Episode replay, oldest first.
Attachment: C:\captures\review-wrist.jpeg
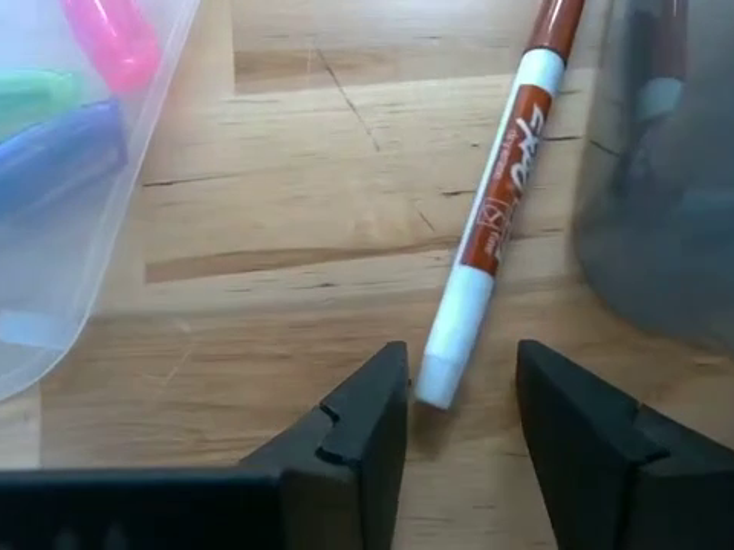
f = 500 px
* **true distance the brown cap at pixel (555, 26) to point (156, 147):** 10.7 centimeters
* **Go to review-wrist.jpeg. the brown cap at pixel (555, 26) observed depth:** 12.7 centimeters
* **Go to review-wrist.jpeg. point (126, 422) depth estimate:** 11.0 centimeters
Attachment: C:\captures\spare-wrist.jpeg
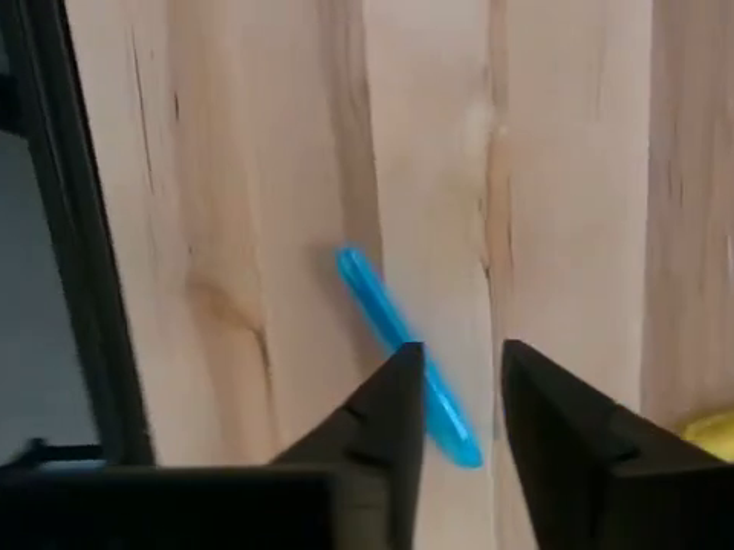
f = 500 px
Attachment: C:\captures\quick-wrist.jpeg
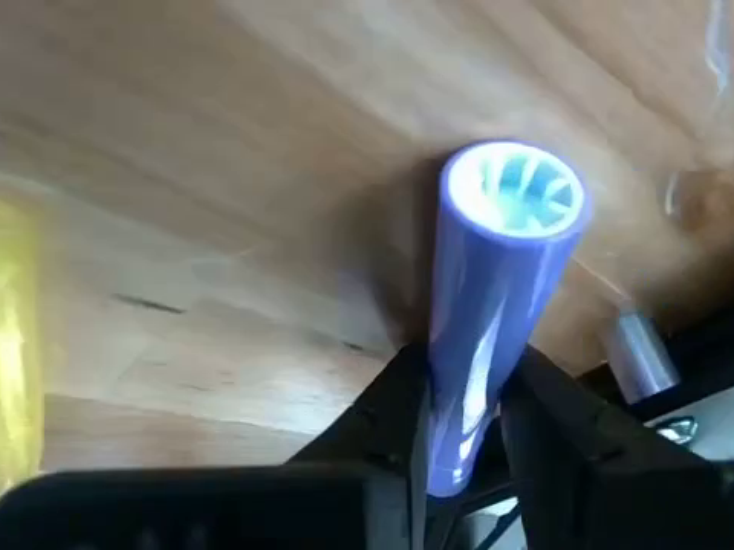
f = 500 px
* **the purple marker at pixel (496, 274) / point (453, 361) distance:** 2.4 centimeters
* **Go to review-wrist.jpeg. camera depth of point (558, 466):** 7.8 centimeters
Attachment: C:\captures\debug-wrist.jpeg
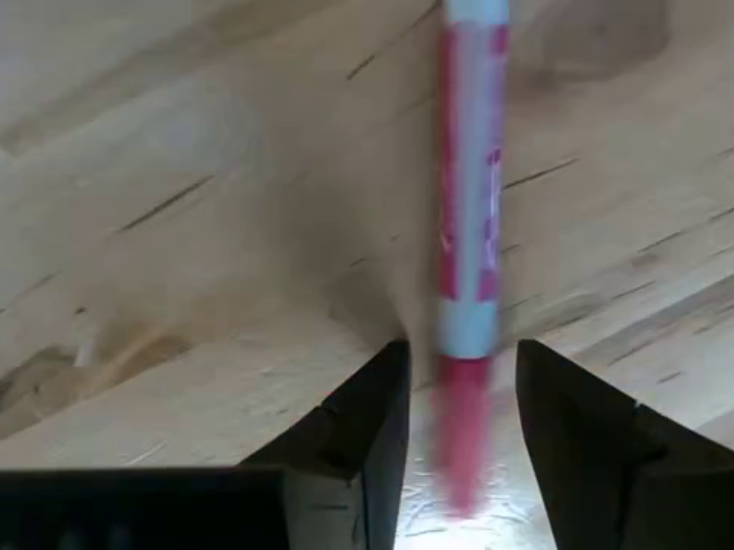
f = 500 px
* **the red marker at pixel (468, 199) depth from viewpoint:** 9.7 centimeters
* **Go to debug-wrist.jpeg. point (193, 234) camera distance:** 9.8 centimeters
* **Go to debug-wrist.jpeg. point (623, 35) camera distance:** 9.3 centimeters
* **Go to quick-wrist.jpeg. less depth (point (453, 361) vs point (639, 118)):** point (639, 118)
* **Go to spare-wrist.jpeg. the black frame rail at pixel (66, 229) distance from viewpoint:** 18.5 centimeters
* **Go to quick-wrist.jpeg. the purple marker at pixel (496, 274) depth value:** 6.6 centimeters
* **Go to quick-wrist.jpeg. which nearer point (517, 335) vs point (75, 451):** point (517, 335)
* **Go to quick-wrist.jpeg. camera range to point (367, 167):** 6.5 centimeters
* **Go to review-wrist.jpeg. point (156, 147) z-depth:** 12.6 centimeters
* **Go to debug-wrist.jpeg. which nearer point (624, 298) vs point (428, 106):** point (428, 106)
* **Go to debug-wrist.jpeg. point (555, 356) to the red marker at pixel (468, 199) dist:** 3.5 centimeters
